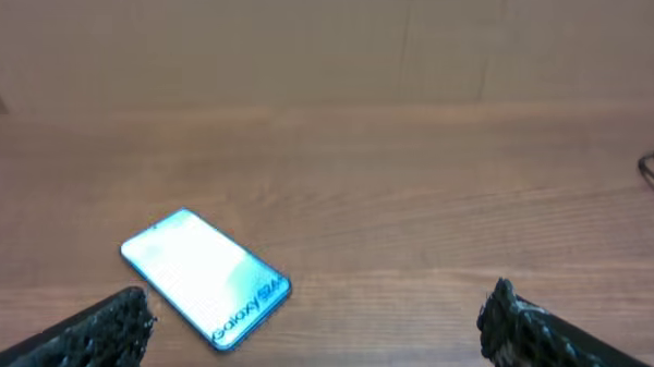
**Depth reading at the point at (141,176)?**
0.431 meters

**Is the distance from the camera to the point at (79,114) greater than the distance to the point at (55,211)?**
Yes

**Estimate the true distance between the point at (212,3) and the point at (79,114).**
0.296 meters

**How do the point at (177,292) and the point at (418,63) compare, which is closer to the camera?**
The point at (177,292)

